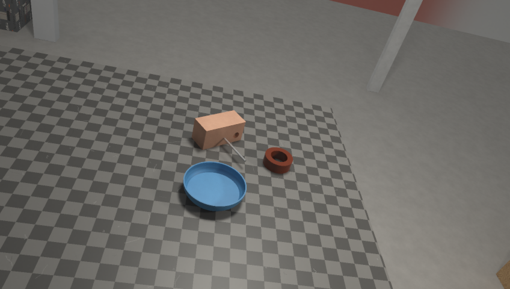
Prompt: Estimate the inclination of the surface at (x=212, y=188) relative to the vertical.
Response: approx. 90°

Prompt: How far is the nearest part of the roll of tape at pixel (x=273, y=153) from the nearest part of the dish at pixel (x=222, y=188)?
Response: approx. 3.0 inches

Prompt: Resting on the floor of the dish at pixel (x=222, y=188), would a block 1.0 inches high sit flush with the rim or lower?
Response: no

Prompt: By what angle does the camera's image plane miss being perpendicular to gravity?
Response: approx. 54°

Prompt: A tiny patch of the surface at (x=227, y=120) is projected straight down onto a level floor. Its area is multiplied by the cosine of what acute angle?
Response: approx. 0°

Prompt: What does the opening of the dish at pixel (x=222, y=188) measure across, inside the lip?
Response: approx. 3.8 inches

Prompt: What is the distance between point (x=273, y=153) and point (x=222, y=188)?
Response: approx. 5.6 inches

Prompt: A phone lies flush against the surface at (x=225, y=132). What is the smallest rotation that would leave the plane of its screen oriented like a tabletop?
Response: approx. 90°

